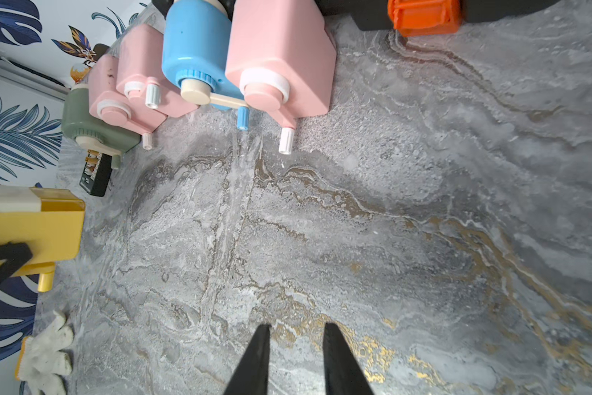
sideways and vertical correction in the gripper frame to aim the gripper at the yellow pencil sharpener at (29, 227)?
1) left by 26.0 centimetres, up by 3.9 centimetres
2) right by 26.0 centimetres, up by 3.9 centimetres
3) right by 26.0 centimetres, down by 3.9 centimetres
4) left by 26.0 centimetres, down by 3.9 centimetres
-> 4) left by 26.0 centimetres, down by 3.9 centimetres
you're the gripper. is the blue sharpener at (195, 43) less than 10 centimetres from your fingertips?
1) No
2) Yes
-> 1) No
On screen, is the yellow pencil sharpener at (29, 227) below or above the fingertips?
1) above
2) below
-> 1) above
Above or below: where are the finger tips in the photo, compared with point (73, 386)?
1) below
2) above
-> 2) above
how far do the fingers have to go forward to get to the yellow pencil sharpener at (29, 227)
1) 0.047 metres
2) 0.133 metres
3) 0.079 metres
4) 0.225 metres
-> 2) 0.133 metres
